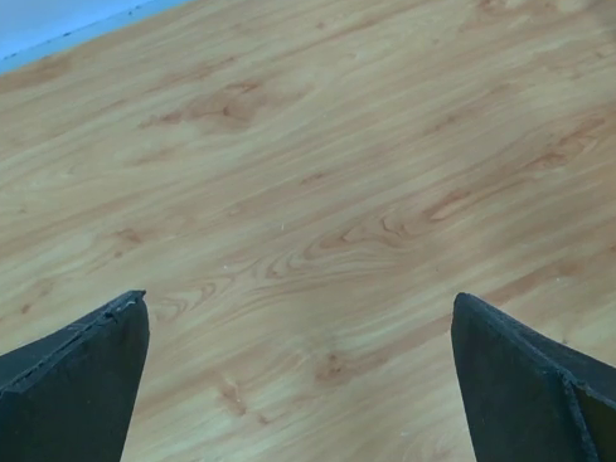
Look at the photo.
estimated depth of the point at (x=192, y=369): 469mm.
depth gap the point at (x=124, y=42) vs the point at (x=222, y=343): 119mm.
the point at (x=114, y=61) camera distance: 587mm.
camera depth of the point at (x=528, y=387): 99mm.
